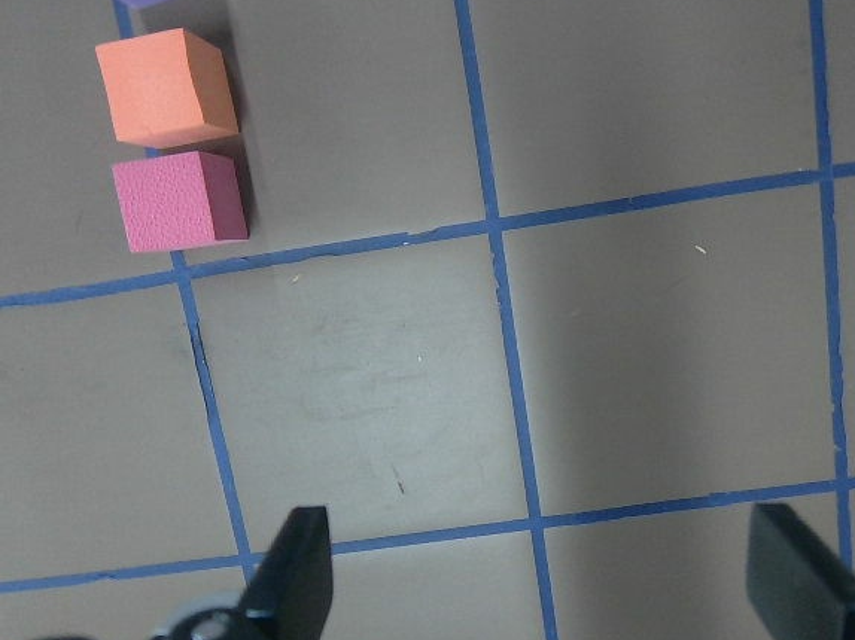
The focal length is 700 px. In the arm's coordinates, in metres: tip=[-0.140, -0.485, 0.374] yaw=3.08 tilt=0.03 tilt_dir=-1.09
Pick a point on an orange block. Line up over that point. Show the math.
Orange block: pixel (166, 88)
Going straight down, the gripper lands at: (523, 307)
Error right in the picture ~ -0.232 m
Error up in the picture ~ 0.152 m
Picture right, in the arm's axes = (cos(yaw), sin(yaw)) = (cos(3.08), sin(3.08)) = (-0.998, 0.062)
Picture up, in the arm's axes = (-sin(yaw), cos(yaw)) = (-0.062, -0.998)
Move = error right * picture right + error up * picture up = -0.232 * (-0.998, 0.062) + 0.152 * (-0.062, -0.998) = (0.222, -0.166) m
Goal = tip + move = (-0.140, -0.485) + (0.222, -0.166) = (0.082, -0.651) m
Length of the move = sqrt(0.222**2 + (-0.166)**2) = 0.277 m
Lined up before moving (within 0.02 m)? 0.277 >= 0.02, so no
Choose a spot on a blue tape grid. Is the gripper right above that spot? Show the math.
Blue tape grid: pixel (505, 286)
Going straight down, the gripper lands at: (523, 307)
Error right in the picture ~ -0.014 m
Error up in the picture ~ 0.015 m
Picture right, in the arm's axes = (cos(yaw), sin(yaw)) = (cos(3.08), sin(3.08)) = (-0.998, 0.062)
Picture up, in the arm's axes = (-sin(yaw), cos(yaw)) = (-0.062, -0.998)
Move = error right * picture right + error up * picture up = -0.014 * (-0.998, 0.062) + 0.015 * (-0.062, -0.998) = (0.013, -0.016) m
Goal = tip + move = (-0.140, -0.485) + (0.013, -0.016) = (-0.127, -0.501) m
Length of the move = sqrt(0.013**2 + (-0.016)**2) = 0.021 m
Lined up (within 0.02 m)? 0.021 >= 0.02, so no
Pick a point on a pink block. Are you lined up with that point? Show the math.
Pink block: pixel (179, 201)
Going straight down, the gripper lands at: (523, 307)
Error right in the picture ~ -0.227 m
Error up in the picture ~ 0.079 m
Picture right, in the arm's axes = (cos(yaw), sin(yaw)) = (cos(3.08), sin(3.08)) = (-0.998, 0.062)
Picture up, in the arm's axes = (-sin(yaw), cos(yaw)) = (-0.062, -0.998)
Move = error right * picture right + error up * picture up = -0.227 * (-0.998, 0.062) + 0.079 * (-0.062, -0.998) = (0.222, -0.093) m
Goal = tip + move = (-0.140, -0.485) + (0.222, -0.093) = (0.082, -0.578) m
Length of the move = sqrt(0.222**2 + (-0.093)**2) = 0.241 m
Lined up (within 0.02 m)? 0.241 >= 0.02, so no
